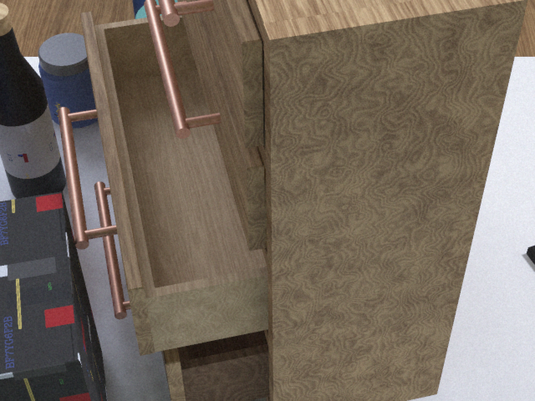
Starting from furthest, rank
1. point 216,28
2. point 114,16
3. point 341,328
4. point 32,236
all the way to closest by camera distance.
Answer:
1. point 114,16
2. point 341,328
3. point 32,236
4. point 216,28

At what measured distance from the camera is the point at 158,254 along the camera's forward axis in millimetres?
836

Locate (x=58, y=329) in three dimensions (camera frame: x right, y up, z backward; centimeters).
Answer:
(-14.2, -8.8, -66.1)

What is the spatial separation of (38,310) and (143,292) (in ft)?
0.26

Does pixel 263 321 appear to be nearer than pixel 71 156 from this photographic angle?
Yes

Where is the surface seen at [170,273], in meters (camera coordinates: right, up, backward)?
(-0.083, -0.062, -0.822)

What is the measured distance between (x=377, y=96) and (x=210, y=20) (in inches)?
6.33

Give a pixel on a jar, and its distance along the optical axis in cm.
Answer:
(67, 76), 106.1 cm

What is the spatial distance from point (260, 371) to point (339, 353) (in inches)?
3.09

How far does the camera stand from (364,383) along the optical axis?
0.84 m

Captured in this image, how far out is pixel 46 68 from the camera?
3.473 feet

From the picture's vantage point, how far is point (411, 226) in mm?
689

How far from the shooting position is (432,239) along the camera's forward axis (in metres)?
0.71

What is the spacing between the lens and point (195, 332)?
0.77 meters

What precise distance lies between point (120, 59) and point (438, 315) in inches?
16.16

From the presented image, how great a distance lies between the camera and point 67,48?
3.509 ft

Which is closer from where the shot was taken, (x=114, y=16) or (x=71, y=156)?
(x=71, y=156)

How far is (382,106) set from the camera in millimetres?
594
